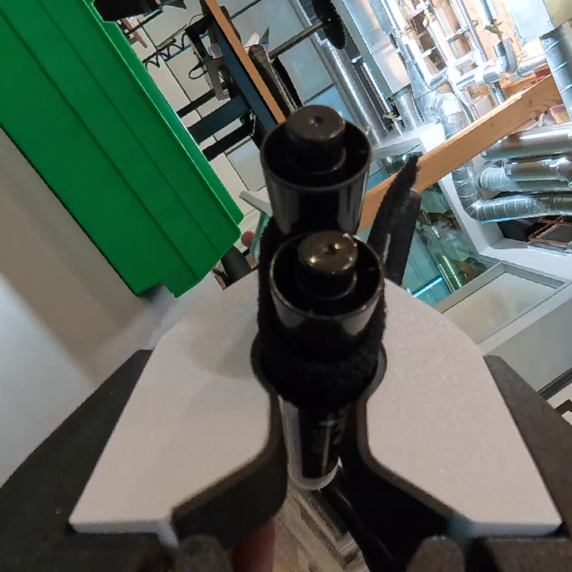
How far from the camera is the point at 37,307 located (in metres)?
0.256

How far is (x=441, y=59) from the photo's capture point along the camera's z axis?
4.600 metres

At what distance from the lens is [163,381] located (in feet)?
0.290

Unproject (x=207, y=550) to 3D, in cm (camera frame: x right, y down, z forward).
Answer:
(-1.0, 3.4, 5.9)

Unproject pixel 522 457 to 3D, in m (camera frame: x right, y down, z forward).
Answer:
(0.037, 0.027, 0.068)

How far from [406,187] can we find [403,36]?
494.5cm

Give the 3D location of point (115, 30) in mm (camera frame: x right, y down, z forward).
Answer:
(-178, -272, 526)

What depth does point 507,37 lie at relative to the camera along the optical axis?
2.872 m

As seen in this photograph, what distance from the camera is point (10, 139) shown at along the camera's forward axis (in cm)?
36.2

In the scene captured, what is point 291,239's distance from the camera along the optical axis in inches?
3.29

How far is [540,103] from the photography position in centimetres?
297.8

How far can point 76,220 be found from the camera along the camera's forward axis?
14.87 inches

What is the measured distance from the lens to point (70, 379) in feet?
0.795
